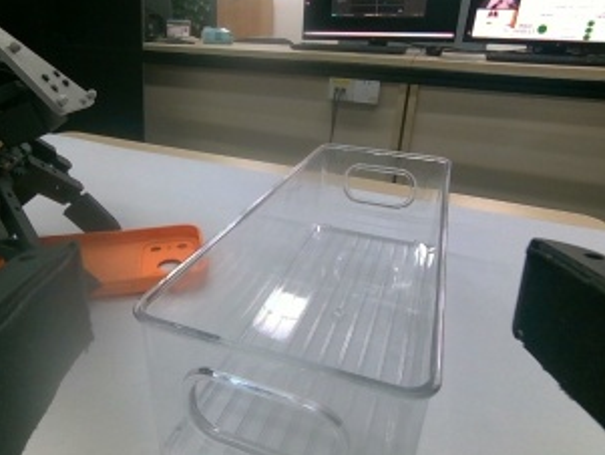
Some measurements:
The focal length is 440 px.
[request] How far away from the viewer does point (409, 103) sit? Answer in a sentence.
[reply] The photo places point (409, 103) at a depth of 1.48 m.
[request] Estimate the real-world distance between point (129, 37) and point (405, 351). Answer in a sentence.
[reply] Between point (129, 37) and point (405, 351), the distance is 1.39 m.
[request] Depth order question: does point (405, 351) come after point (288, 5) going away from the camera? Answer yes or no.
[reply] no
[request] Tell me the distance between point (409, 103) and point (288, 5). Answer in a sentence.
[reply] Point (409, 103) and point (288, 5) are 1.35 m apart.
